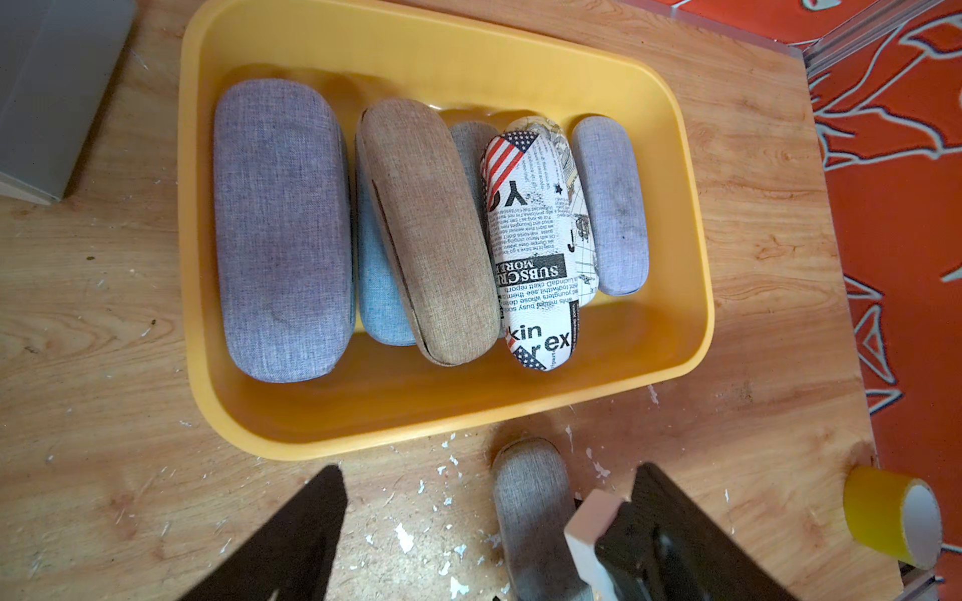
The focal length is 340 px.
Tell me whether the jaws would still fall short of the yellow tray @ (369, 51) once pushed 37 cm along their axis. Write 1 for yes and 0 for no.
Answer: 0
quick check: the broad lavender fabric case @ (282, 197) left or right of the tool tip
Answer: left
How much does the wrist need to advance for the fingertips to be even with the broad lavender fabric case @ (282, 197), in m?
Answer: 0.125 m
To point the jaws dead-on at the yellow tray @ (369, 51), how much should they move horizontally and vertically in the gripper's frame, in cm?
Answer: left 7.9 cm, up 12.2 cm
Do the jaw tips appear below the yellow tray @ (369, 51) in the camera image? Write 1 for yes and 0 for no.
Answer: 1
